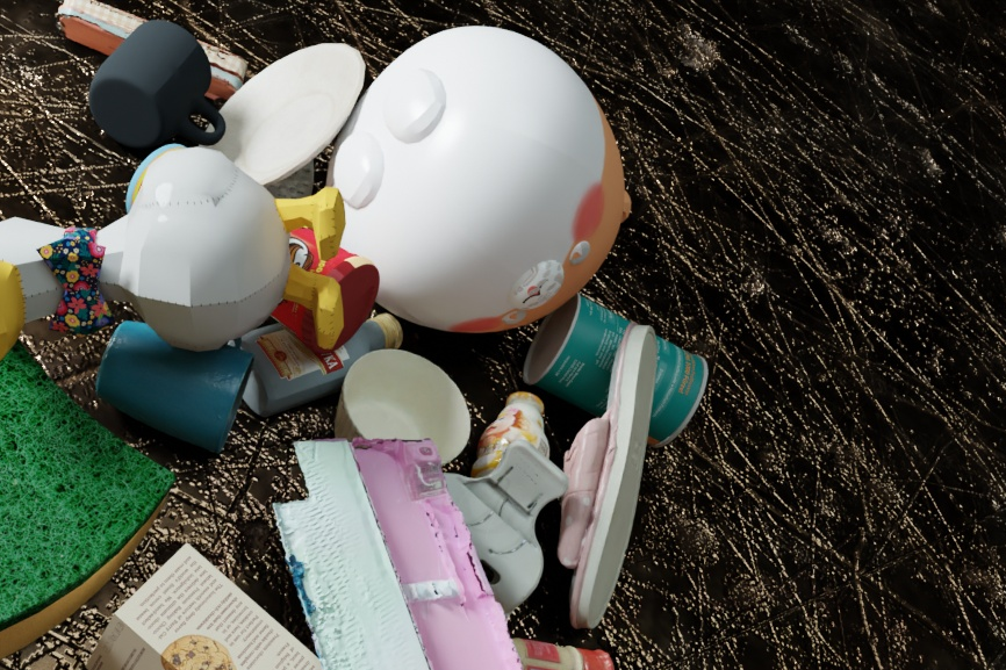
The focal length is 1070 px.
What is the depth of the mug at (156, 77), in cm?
98.4
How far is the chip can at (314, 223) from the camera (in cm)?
89.0
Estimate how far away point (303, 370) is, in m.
0.899
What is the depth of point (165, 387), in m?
0.786
